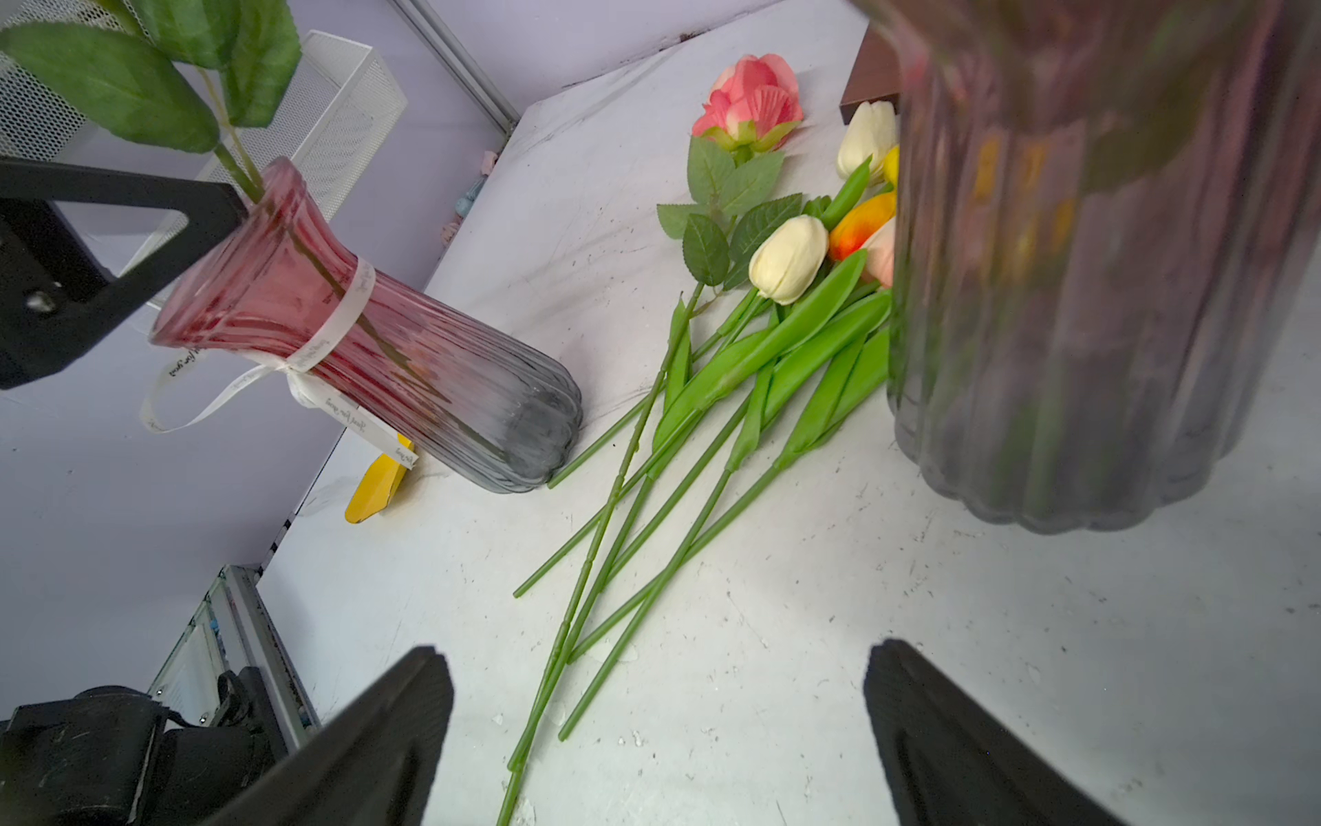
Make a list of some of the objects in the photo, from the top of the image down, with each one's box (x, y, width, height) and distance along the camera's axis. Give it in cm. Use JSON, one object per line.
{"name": "pink rose", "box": [692, 54, 112, 98], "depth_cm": 33.1}
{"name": "white tulip", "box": [837, 101, 61, 83], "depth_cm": 27.7}
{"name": "yellow object", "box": [973, 136, 27, 68], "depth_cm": 8.3}
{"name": "yellow object", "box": [1019, 138, 32, 52], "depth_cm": 7.6}
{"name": "orange tulip", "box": [829, 191, 67, 71], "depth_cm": 25.2}
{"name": "yellow object", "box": [1051, 198, 25, 57], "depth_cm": 8.1}
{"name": "white tulip", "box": [749, 215, 80, 90], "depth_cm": 25.0}
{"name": "yellow object", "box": [345, 436, 68, 88], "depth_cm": 45.8}

